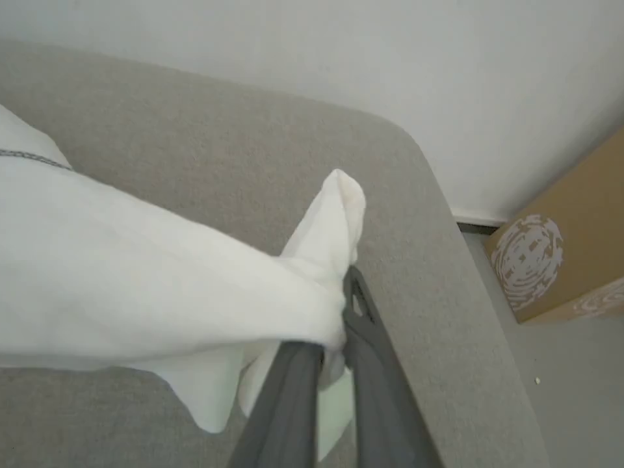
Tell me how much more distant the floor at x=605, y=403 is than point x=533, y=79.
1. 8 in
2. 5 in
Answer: 1
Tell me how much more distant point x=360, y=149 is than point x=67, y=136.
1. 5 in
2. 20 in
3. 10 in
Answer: 1
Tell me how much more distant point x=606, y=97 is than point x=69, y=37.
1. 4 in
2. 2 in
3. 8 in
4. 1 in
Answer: 1
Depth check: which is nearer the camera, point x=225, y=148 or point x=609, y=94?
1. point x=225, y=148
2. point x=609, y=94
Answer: 1
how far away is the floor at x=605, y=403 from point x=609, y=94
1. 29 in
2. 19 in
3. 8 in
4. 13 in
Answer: 1
